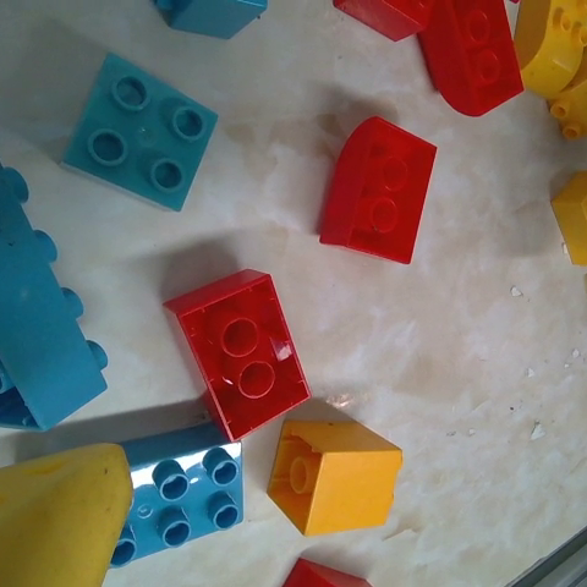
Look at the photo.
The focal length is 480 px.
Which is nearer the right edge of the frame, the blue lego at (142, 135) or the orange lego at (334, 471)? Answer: The orange lego.
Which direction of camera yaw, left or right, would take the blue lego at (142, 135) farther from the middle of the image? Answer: Right.
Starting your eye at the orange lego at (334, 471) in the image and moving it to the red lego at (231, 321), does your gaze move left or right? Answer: Left.
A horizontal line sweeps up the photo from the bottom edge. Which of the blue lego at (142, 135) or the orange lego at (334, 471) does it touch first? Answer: The orange lego.
